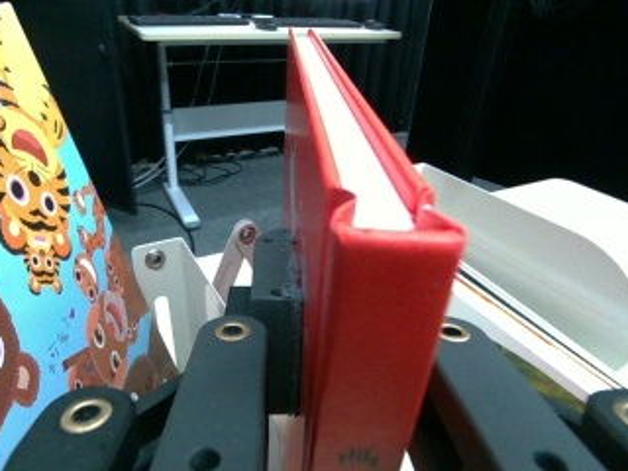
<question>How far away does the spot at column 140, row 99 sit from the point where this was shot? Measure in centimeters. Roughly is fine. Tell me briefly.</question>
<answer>205 centimeters.</answer>
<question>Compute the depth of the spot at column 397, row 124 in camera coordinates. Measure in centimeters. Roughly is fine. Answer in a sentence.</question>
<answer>The camera is 286 centimeters from the spot at column 397, row 124.</answer>
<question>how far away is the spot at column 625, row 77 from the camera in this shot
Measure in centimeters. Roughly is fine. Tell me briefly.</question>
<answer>Roughly 138 centimeters from the viewpoint.</answer>
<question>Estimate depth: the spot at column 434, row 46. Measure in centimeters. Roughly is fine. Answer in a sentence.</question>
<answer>It's 153 centimeters away.</answer>
